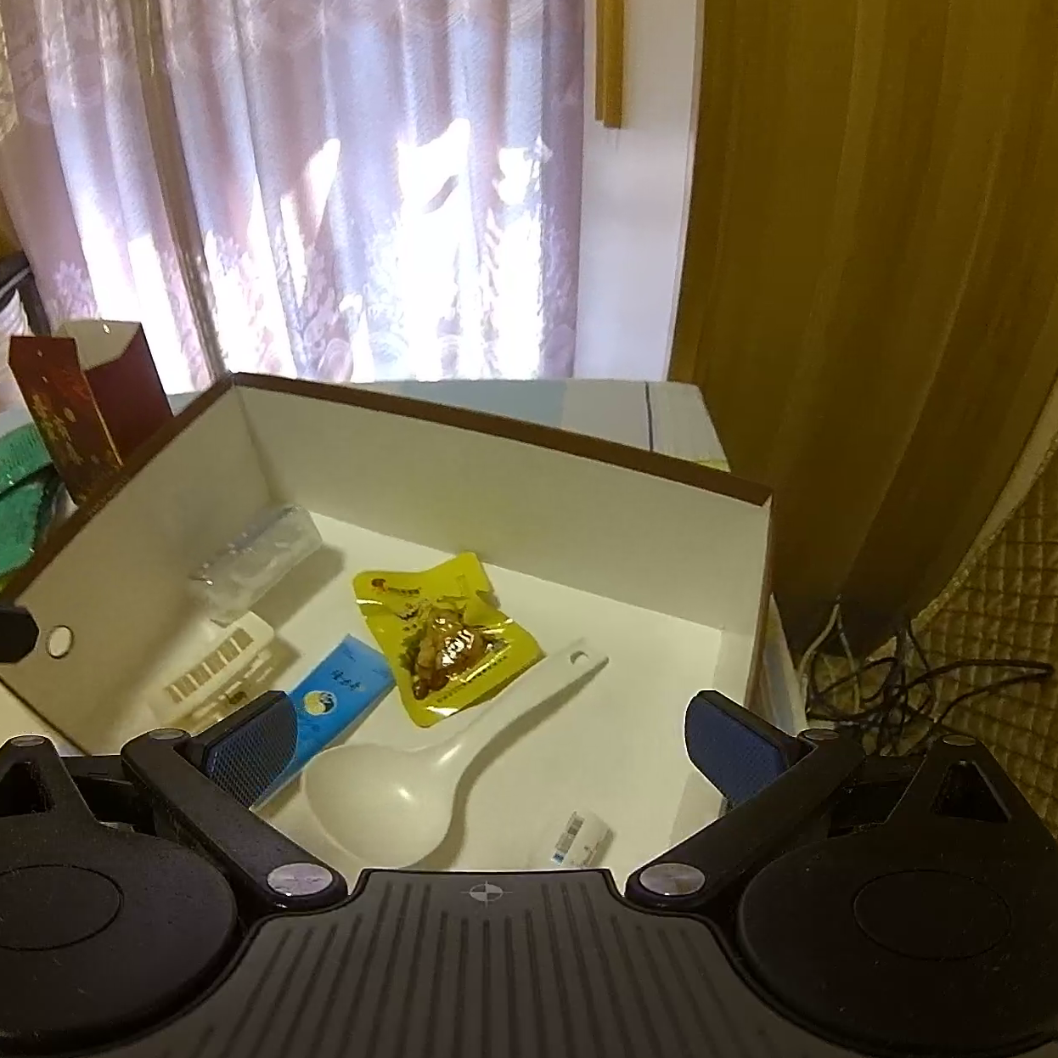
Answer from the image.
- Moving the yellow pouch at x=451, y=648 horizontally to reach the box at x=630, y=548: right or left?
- right
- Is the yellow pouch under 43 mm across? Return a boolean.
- false
